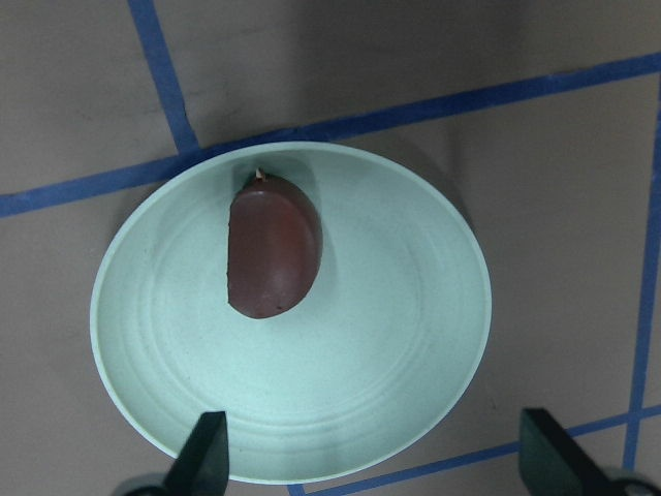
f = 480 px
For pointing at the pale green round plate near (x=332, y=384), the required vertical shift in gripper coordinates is down.
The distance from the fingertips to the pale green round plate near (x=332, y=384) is 127 millimetres.
